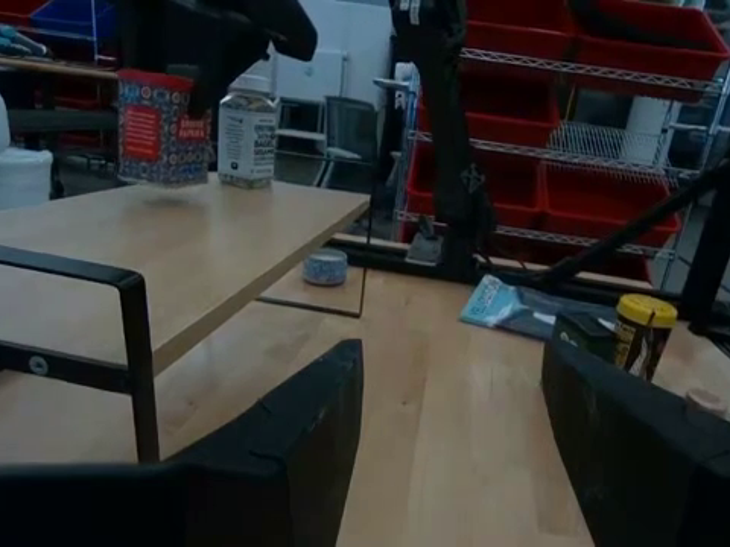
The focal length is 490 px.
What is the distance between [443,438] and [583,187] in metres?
1.915

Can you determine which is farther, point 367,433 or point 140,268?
point 367,433

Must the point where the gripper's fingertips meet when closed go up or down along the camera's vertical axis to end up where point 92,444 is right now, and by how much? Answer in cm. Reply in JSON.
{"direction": "down", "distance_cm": 9.5}

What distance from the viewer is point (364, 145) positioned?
328.2cm

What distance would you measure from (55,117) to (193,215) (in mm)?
3483

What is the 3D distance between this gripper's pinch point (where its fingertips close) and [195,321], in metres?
0.144

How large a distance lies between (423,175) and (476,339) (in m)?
1.534

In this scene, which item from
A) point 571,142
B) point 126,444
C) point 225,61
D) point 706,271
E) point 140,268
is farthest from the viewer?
point 571,142

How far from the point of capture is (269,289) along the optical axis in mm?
638

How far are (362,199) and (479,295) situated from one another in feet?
0.780

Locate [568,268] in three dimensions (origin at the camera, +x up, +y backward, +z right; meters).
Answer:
(0.008, -0.705, 0.301)

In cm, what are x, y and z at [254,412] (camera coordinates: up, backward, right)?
(-2.0, -7.3, -1.6)

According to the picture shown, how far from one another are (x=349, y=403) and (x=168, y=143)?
33.8cm

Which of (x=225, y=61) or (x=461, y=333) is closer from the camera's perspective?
(x=225, y=61)

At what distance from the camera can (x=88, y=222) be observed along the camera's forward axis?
0.336 meters

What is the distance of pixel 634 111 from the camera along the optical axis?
1893 millimetres

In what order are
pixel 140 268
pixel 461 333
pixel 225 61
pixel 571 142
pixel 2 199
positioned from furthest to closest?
pixel 2 199
pixel 571 142
pixel 461 333
pixel 225 61
pixel 140 268

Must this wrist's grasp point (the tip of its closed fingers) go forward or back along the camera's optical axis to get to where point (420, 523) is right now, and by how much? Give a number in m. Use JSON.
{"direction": "forward", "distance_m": 0.188}

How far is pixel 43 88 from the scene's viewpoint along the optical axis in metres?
3.609

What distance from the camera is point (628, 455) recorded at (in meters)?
0.069

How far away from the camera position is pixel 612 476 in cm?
7.4

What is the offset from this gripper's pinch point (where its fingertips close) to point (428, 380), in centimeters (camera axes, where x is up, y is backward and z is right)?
(-8.1, -35.2, 4.0)

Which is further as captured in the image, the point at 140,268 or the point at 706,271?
the point at 706,271

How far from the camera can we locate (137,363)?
17.2cm

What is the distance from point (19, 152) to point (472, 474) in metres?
2.883

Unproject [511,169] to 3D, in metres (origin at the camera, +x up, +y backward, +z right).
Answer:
(0.435, -2.014, 0.615)

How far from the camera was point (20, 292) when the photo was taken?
0.227 m
